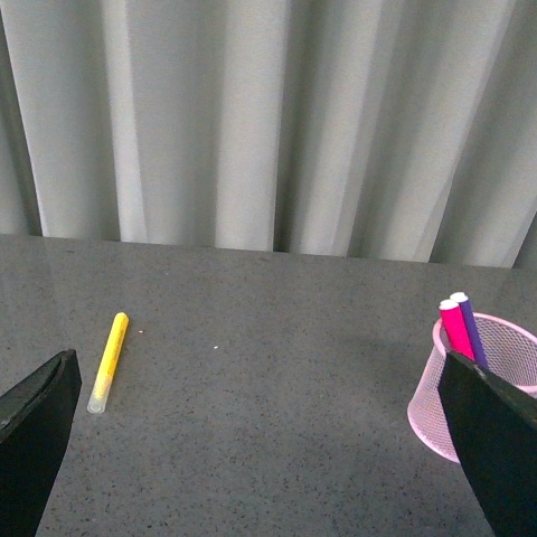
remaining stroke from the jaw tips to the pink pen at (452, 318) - 19.2 centimeters
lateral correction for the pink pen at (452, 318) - right
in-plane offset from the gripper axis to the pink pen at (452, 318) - 16.8 centimeters to the right and 12.3 centimeters down
